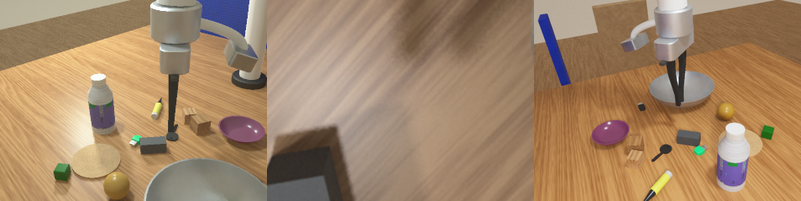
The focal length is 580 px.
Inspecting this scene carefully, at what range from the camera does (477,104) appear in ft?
0.704

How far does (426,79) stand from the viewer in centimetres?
21.0

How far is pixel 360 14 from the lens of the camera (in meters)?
0.201

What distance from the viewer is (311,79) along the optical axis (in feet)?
0.687

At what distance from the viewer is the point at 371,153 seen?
22.1 cm
